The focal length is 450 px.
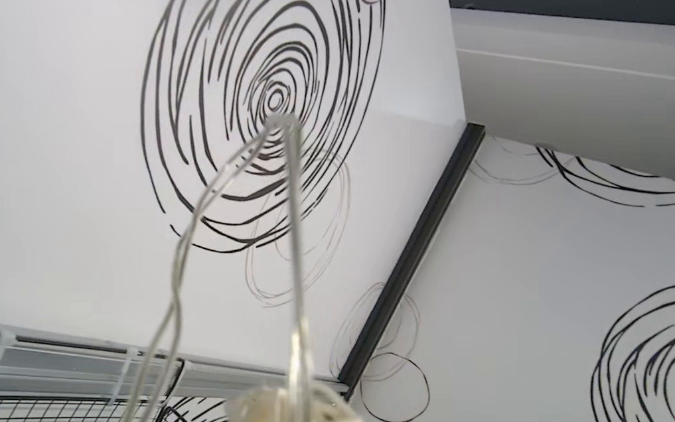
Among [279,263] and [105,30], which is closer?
[105,30]

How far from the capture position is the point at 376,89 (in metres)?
0.58

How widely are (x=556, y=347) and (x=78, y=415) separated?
718mm

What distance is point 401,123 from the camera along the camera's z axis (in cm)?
67.6

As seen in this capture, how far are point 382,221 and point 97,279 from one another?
0.51 metres

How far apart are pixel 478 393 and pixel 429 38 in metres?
0.53

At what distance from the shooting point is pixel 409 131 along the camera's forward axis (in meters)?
0.71

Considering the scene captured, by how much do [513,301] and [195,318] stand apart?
58.6 centimetres

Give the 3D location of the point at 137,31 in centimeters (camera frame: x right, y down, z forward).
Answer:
(-13.1, -11.1, 27.7)

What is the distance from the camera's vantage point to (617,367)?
768 mm

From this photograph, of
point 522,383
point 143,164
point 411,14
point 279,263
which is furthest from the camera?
point 522,383

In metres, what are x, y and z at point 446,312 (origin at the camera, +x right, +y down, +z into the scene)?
(0.179, 0.173, 0.861)

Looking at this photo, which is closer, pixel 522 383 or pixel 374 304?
pixel 522 383

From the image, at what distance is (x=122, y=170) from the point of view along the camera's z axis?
29.8 centimetres

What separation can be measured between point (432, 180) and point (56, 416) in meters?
0.72

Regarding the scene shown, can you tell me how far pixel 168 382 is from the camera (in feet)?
1.20

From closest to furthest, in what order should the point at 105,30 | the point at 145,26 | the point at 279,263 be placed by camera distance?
the point at 105,30 → the point at 145,26 → the point at 279,263

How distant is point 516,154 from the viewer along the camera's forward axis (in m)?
0.92

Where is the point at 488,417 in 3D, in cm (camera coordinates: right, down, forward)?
(23.0, 31.4, 78.7)

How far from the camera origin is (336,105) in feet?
1.68

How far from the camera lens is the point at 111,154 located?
0.29 metres

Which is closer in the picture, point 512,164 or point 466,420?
point 466,420

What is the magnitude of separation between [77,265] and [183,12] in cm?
18.5
